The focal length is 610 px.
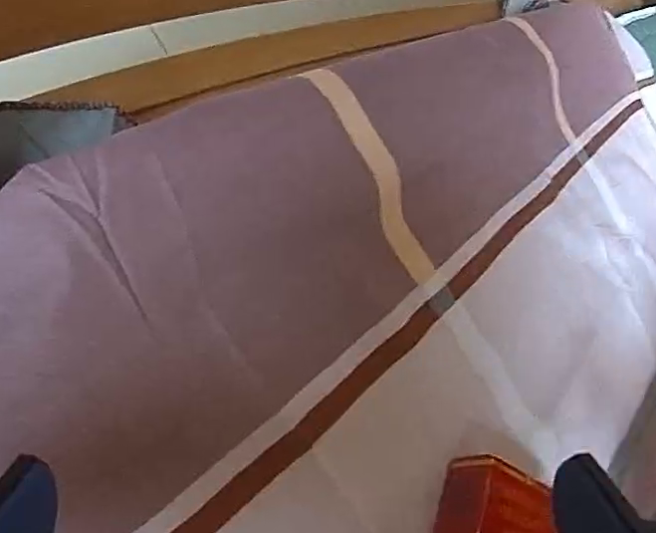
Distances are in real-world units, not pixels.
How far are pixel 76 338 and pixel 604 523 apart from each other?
145mm

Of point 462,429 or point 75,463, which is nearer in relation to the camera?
point 75,463

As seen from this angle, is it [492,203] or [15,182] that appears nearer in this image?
[15,182]

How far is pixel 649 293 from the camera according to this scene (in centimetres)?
40.2

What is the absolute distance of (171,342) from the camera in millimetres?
184

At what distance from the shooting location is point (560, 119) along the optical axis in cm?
39.2

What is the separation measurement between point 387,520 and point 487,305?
0.12 meters

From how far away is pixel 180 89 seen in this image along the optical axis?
268 mm

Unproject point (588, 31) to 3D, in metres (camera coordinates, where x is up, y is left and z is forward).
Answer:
(0.205, -0.227, 0.471)

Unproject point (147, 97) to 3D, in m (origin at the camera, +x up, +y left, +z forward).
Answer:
(0.075, 0.079, 0.256)

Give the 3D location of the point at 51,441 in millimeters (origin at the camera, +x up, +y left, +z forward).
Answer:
(-49, 78, 156)

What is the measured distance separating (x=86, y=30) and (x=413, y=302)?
166 millimetres

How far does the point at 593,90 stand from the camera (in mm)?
449

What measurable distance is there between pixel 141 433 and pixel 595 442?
25.0cm

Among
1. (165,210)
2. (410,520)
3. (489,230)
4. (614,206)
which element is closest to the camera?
(165,210)

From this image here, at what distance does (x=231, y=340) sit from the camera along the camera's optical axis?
0.20 m

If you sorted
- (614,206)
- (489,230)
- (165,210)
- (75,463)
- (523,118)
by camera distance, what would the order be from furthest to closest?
1. (614,206)
2. (523,118)
3. (489,230)
4. (165,210)
5. (75,463)

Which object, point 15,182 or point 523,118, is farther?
point 523,118

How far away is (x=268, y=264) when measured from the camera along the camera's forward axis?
21.3cm

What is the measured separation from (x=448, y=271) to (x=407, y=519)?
112 millimetres

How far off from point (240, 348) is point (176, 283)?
31 mm

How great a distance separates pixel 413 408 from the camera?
238mm

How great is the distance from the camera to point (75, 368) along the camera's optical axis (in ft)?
0.54
